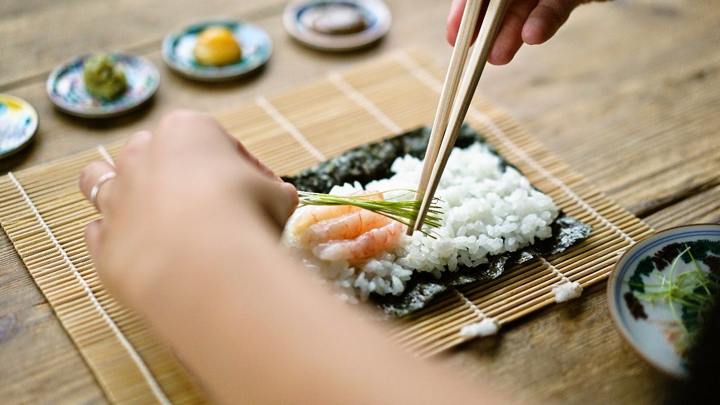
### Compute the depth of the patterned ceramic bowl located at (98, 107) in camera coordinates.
Approximately 0.738 m.

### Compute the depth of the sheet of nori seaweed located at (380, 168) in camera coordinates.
Approximately 0.684 m.

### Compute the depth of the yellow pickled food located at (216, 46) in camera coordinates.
Approximately 0.795 m.

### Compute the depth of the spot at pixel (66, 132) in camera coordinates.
Approximately 0.727 m.

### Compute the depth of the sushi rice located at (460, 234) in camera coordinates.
Approximately 0.616 m.

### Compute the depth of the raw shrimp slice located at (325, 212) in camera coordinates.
Approximately 0.620 m.

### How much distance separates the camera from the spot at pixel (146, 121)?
Approximately 0.747 m.

